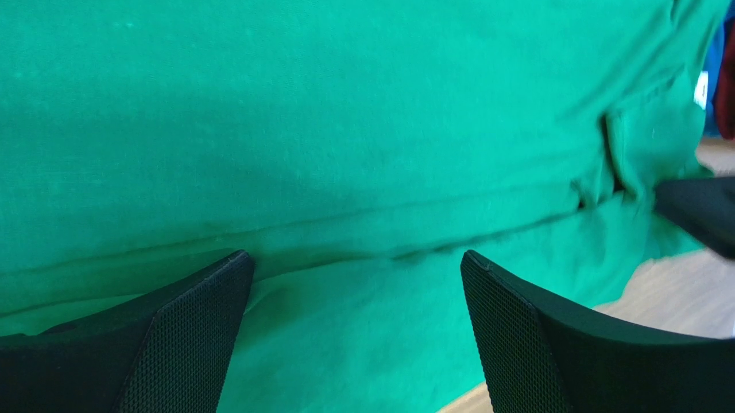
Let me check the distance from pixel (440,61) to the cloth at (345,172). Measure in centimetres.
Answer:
Just about 7.9 centimetres.
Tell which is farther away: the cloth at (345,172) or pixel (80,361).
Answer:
My answer is the cloth at (345,172).
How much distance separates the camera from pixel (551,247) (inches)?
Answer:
I'd estimate 10.3 inches.
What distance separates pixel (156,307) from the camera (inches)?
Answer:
Looks like 3.4 inches.
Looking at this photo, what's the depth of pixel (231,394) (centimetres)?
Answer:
15.3 centimetres or so.
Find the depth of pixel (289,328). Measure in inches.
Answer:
Roughly 6.5 inches.
